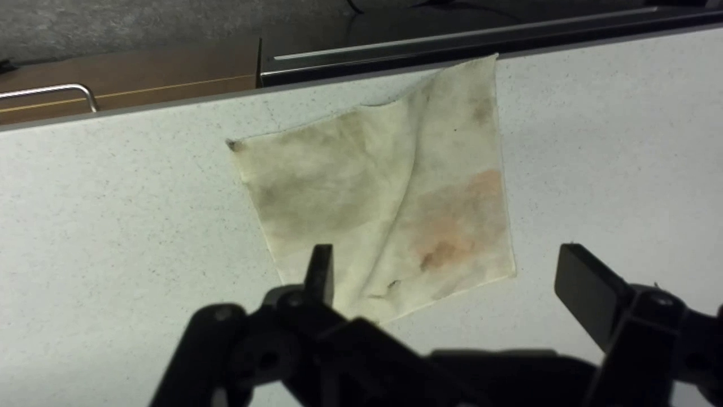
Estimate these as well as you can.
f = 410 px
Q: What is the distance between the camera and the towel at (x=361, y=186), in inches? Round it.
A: About 17 inches.
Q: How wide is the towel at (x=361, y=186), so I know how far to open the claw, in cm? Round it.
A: The towel at (x=361, y=186): about 28 centimeters.
